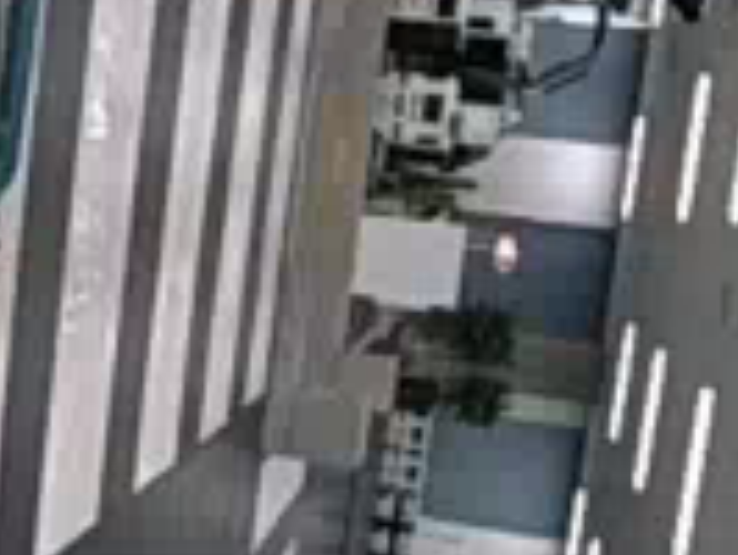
Operator: Is it more than 70 ft from the camera to point column 679, row 535?
Robot: No
Operator: In terms of distance from the camera, does point column 374, row 119 exceed point column 191, row 47?
Robot: Yes
Operator: I'd like the distance from the camera to point column 41, row 291. (in feet) Leave out the unit.
Robot: 9.6
